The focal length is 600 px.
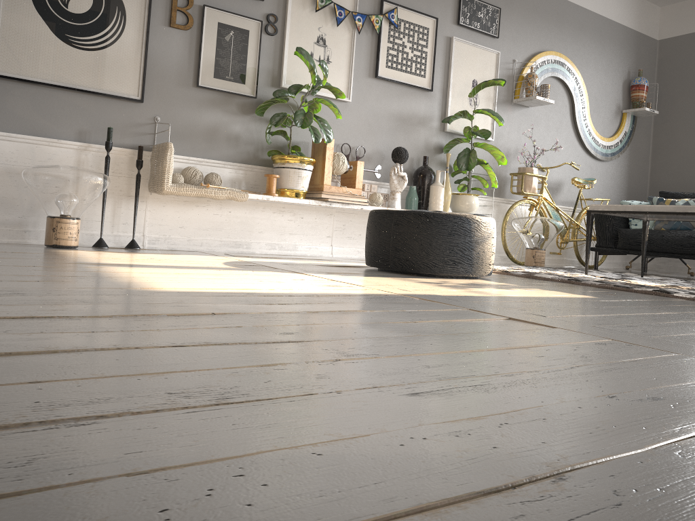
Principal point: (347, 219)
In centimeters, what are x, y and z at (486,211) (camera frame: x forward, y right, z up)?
(537, 125, 7)

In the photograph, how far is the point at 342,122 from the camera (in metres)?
4.48

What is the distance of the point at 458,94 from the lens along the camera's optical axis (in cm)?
510

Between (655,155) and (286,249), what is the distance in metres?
4.76

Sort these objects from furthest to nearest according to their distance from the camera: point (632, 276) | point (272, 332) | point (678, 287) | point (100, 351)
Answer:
point (632, 276), point (678, 287), point (272, 332), point (100, 351)

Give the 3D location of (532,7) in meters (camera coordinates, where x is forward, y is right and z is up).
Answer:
(5.63, 1.73, 1.99)

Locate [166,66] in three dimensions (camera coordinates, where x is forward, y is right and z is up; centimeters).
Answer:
(374, -113, 96)

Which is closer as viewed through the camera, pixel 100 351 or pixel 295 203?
pixel 100 351

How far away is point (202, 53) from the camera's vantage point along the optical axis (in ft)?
12.6

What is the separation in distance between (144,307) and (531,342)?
88cm

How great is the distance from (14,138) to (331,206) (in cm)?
192

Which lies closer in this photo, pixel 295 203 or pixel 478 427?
pixel 478 427

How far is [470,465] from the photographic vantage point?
58 centimetres

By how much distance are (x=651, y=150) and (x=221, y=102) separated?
515 cm

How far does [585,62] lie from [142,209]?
4.66 metres

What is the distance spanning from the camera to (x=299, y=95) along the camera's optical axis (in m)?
4.27

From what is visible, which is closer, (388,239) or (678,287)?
(388,239)

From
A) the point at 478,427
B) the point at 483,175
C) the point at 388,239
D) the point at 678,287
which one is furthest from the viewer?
the point at 483,175

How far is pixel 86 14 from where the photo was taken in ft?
11.3

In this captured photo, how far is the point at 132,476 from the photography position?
50 centimetres

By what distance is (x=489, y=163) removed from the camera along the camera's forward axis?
5.37m

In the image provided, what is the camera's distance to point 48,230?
313 centimetres

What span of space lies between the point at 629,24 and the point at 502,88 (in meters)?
2.19
